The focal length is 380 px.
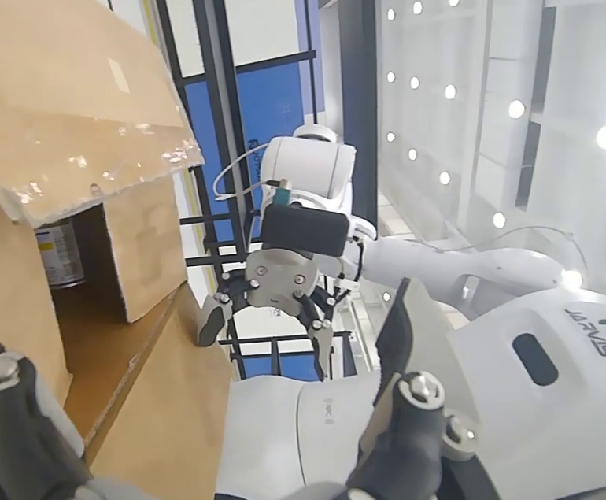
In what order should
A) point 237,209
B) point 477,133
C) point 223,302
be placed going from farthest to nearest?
point 477,133, point 237,209, point 223,302

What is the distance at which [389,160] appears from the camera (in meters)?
6.52

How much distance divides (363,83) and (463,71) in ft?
17.68

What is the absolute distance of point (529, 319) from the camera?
461mm

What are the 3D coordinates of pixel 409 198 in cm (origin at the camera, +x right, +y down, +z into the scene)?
(166.7, -82.3, 654.5)

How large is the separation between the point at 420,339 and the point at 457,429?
0.96 inches

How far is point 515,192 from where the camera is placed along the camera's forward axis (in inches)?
205.77

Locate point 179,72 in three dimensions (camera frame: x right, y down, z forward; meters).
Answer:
(-0.964, -1.428, 2.910)

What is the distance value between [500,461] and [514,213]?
5565mm

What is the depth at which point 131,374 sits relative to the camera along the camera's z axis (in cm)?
22.7

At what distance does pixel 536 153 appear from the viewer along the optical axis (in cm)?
493.2

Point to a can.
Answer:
(60, 251)

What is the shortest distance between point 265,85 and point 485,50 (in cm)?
353.1

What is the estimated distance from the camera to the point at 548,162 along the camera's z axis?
481.9 cm

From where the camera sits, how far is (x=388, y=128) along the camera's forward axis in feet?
21.14

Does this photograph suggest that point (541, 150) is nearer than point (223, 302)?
No

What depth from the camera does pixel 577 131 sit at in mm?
4422

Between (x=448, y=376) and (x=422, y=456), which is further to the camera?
(x=448, y=376)
